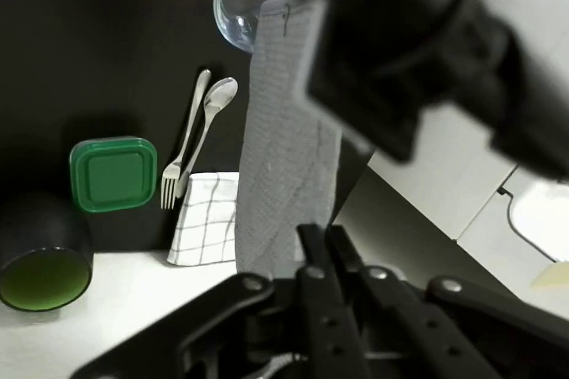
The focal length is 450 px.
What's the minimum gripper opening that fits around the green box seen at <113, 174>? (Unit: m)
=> Somewhere near 0.091 m.
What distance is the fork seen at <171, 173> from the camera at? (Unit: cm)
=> Somewhere near 54.7 cm.
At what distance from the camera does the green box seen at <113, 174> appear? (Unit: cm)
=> Maybe 47.7 cm.
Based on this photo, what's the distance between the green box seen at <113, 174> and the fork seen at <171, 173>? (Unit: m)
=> I'd say 0.087 m.
